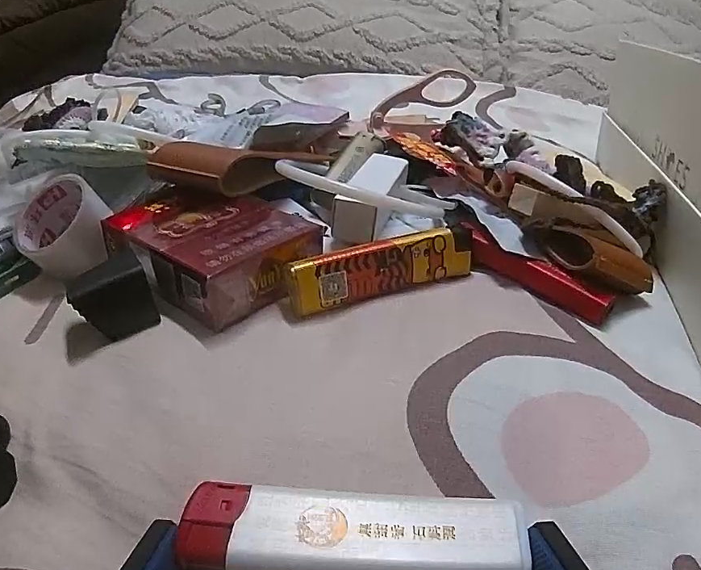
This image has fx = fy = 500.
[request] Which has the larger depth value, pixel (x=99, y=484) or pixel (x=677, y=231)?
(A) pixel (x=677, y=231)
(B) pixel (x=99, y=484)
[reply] A
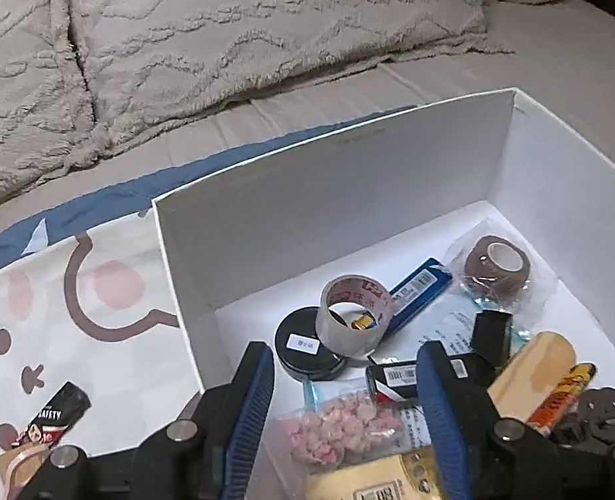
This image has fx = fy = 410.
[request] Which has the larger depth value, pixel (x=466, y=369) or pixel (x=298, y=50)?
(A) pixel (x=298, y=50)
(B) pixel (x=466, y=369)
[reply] A
